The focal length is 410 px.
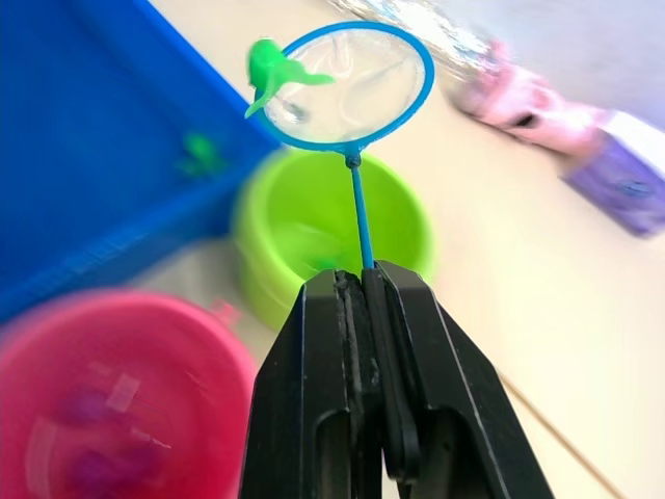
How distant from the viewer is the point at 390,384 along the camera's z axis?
0.200 ft

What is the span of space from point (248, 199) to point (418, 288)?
0.153m

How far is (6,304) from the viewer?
6.12 inches

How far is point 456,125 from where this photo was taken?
466mm

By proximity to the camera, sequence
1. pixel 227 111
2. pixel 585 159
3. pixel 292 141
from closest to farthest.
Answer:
1. pixel 292 141
2. pixel 227 111
3. pixel 585 159

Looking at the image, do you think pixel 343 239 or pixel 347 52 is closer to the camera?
pixel 347 52

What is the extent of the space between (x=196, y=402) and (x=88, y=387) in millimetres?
48

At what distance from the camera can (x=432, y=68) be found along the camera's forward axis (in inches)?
6.87

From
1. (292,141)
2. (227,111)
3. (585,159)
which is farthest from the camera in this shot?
(585,159)

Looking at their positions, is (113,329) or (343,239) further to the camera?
(343,239)

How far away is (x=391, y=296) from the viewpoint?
0.073 meters

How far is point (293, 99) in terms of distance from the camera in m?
0.174

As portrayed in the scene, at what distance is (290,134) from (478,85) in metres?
0.408

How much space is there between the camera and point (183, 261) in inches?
9.82

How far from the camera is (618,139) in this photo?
1.534 ft

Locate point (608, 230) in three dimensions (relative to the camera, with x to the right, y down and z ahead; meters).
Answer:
(0.334, -0.019, 0.487)

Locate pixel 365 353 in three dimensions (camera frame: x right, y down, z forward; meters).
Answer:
(0.005, 0.017, 0.065)

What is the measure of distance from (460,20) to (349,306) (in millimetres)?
615

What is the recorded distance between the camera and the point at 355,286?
79 millimetres

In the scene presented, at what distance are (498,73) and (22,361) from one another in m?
0.516

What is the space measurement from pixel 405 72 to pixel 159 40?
20.7 centimetres

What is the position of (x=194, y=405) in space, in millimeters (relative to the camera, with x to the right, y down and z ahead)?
(-67, 78, 198)
